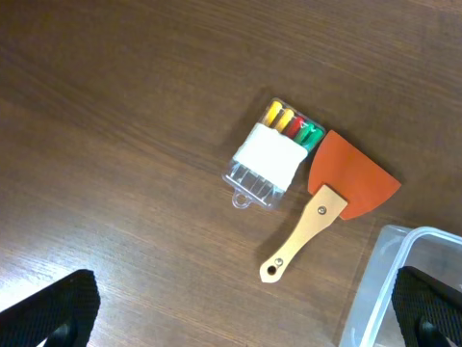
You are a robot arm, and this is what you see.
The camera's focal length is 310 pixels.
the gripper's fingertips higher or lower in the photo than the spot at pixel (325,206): lower
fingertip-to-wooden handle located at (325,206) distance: 269 mm
